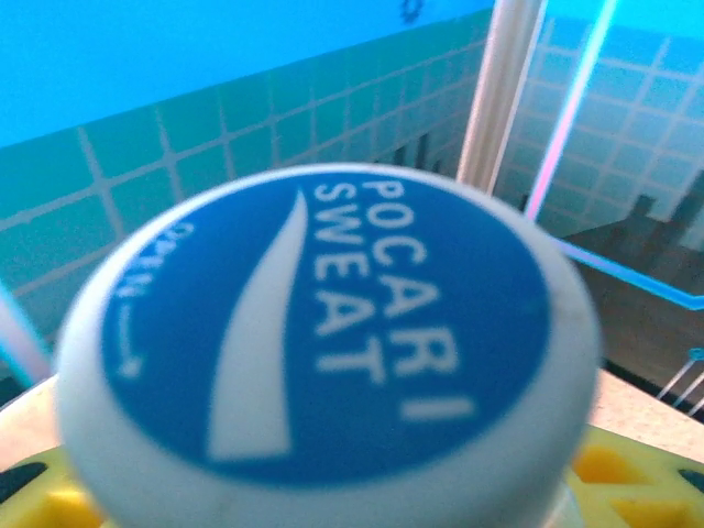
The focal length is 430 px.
Is pixel (602,223) nearer than 120 cm to the camera or not? True or false?
true

Is pixel (626,262) nearer than 100 cm to the camera or not? True or false?
true

Is pixel (61,307) nearer than 9 cm to the camera or not? True or false?
false

Is pixel (677,443) nearer than 90 cm to the camera or not? True or false?
true

Is pixel (275,90) nearer than 64 cm to the camera or not? True or false?
true

